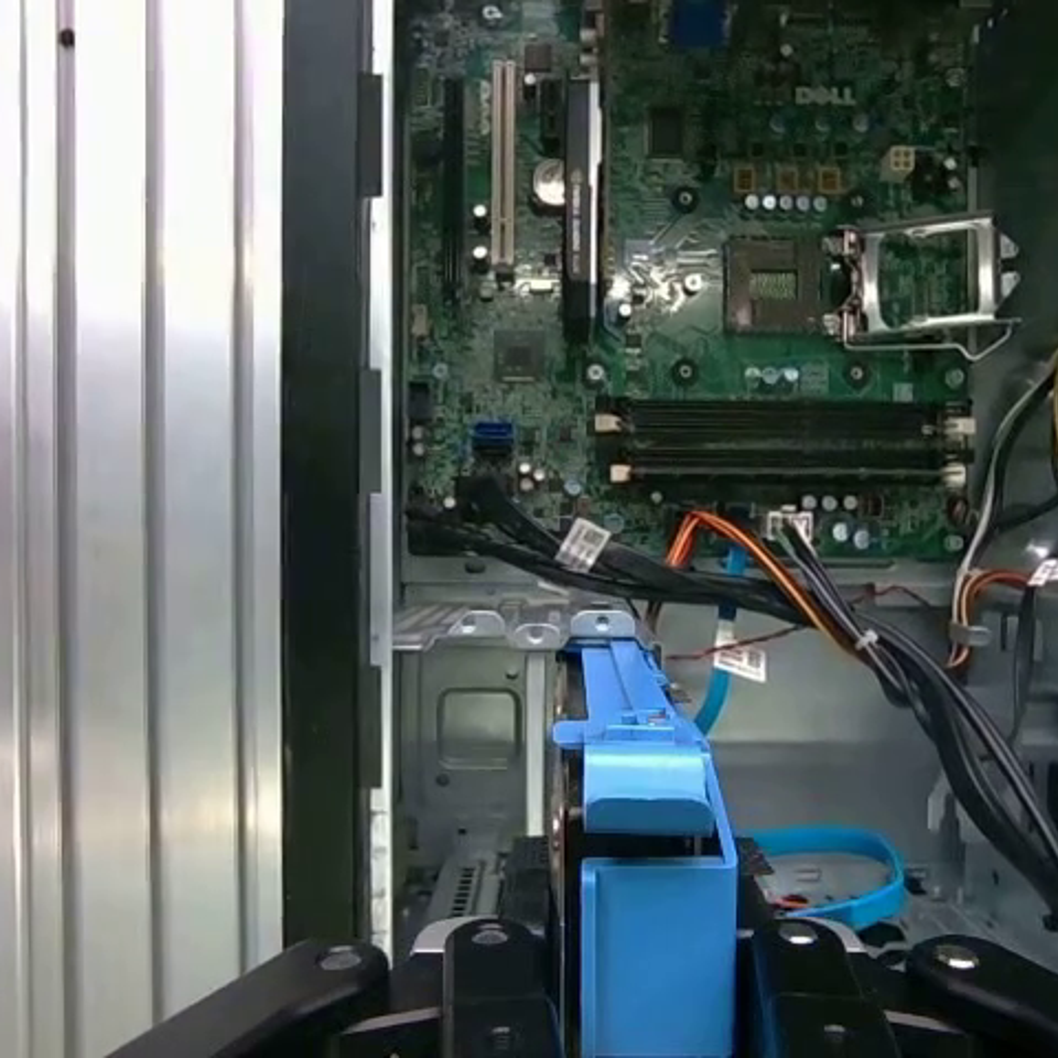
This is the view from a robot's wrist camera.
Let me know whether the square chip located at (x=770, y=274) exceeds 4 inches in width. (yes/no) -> No
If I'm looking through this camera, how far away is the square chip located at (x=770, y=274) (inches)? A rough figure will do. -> 15 inches
